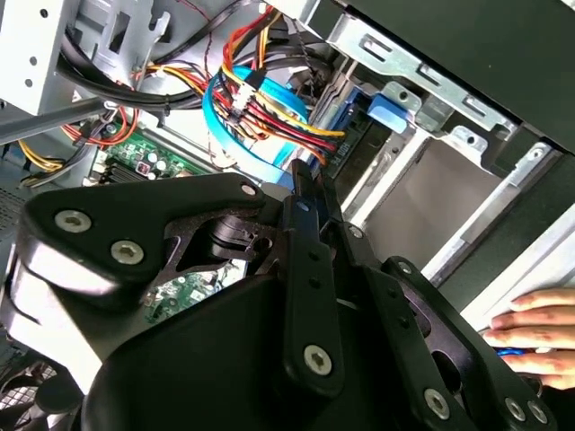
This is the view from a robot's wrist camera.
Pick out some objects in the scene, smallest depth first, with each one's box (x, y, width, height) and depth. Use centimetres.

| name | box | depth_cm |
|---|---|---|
| blue plastic latch | [367, 94, 41, 40] | 14.7 |
| blue ribbon cable | [202, 66, 105, 117] | 15.8 |
| black cable | [234, 10, 46, 48] | 16.8 |
| black cable | [61, 28, 54, 57] | 19.0 |
| black cable | [234, 43, 90, 23] | 22.3 |
| black cable | [264, 56, 68, 18] | 22.7 |
| black cable | [58, 53, 143, 58] | 23.3 |
| black cable | [154, 0, 105, 64] | 28.9 |
| black cable | [22, 119, 85, 69] | 29.1 |
| green circuit board | [106, 133, 102, 45] | 31.8 |
| green circuit board | [144, 261, 100, 64] | 38.5 |

